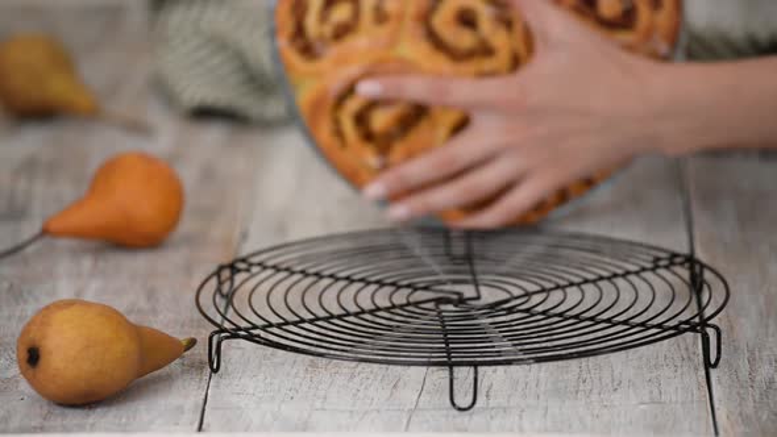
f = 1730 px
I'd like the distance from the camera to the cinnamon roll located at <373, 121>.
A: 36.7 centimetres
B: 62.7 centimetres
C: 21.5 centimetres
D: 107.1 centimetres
D: 107.1 centimetres
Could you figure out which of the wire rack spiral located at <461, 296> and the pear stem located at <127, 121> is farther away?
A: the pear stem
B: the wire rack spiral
A: the pear stem
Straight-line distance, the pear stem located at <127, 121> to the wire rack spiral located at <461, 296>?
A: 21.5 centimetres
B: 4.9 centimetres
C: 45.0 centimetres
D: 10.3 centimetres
C: 45.0 centimetres
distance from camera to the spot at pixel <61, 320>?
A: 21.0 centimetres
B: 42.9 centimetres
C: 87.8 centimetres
C: 87.8 centimetres
